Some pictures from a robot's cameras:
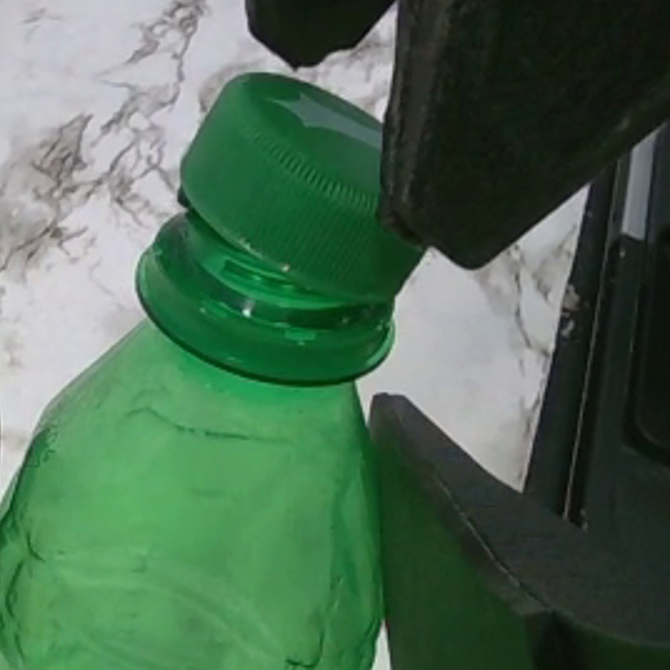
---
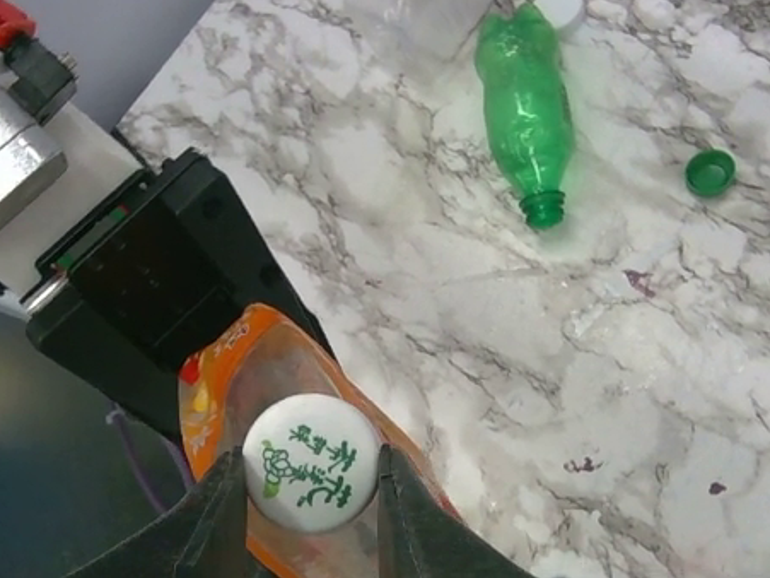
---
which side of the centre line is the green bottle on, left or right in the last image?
Right
